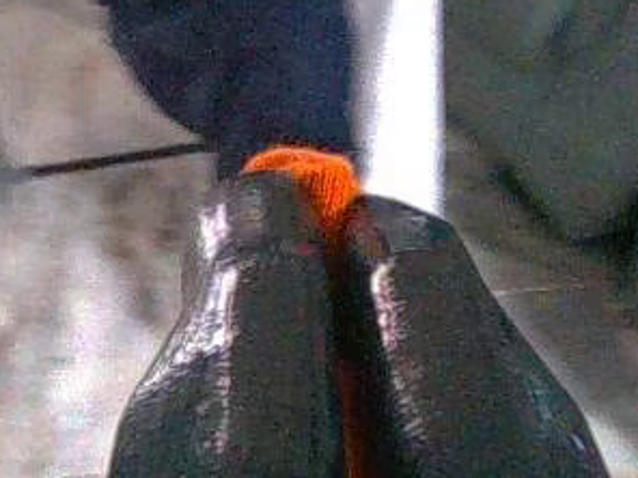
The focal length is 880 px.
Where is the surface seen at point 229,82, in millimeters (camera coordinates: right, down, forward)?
(-68, -118, 655)

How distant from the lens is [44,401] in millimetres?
959

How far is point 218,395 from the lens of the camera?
0.06 metres

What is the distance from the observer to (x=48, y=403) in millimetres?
958

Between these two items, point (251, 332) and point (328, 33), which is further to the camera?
point (328, 33)

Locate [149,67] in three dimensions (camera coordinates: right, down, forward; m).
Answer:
(-0.147, -0.148, 0.742)

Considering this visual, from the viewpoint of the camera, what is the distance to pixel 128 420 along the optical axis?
0.07 meters

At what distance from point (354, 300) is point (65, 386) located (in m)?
0.96

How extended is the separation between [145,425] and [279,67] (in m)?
0.56

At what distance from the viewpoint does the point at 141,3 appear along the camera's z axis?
0.69m

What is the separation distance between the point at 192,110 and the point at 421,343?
26.53 inches

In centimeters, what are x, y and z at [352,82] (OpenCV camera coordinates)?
(2.3, -11.2, 62.6)

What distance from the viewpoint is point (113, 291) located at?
1.08m

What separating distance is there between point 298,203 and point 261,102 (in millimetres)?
557

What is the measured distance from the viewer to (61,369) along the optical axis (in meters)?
0.99

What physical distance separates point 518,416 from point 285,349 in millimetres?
17

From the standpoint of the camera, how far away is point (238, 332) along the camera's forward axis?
0.07 metres

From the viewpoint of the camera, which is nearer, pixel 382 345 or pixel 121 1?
pixel 382 345

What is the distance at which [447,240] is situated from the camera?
0.08 metres
